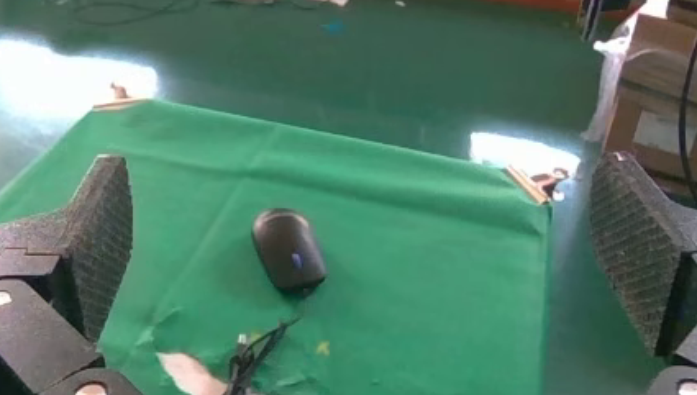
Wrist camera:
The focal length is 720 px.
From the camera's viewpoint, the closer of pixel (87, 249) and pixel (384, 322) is pixel (87, 249).
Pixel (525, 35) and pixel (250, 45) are 121.8 centimeters apart.
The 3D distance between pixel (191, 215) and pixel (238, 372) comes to 22.7 centimeters.
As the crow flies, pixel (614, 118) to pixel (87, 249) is 214.6 centimeters.
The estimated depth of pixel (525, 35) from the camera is 315.1 centimeters.
